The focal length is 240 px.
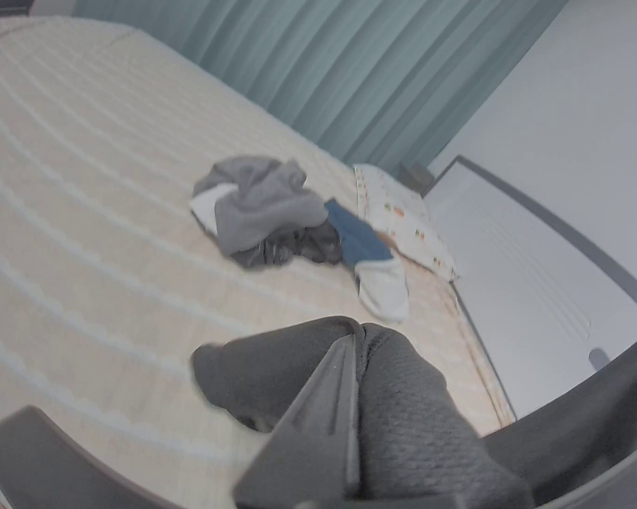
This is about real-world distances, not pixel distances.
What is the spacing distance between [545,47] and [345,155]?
157.8 cm

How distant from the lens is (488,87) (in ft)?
3.62

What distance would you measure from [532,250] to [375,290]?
0.55 meters

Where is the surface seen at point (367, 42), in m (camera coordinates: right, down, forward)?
(0.247, -1.261, 1.077)

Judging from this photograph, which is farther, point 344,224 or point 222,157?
point 222,157

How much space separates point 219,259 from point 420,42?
1621 mm

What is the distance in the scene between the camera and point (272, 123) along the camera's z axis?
1.04 metres

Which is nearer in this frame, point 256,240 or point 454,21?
point 256,240

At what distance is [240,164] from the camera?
450 millimetres

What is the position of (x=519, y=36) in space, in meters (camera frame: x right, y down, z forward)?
(1.293, -1.437, 0.829)

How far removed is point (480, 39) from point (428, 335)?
5.803 feet

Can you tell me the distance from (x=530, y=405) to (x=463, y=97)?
1.69 m

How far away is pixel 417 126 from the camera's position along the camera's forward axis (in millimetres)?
1363

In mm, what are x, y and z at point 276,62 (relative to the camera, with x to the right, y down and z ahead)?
(-313, -1163, 1214)

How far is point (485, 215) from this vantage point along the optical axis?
2.646ft

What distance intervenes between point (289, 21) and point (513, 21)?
1.51 m

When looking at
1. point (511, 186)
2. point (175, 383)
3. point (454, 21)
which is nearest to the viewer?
point (175, 383)

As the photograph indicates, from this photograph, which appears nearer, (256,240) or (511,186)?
(256,240)

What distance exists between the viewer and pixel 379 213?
2.562 feet

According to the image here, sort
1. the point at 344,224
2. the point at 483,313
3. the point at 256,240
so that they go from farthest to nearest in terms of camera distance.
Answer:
the point at 483,313
the point at 344,224
the point at 256,240

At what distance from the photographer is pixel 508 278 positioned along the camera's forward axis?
2.012 ft

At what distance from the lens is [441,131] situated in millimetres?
1353

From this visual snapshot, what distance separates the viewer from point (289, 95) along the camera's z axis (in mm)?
1330
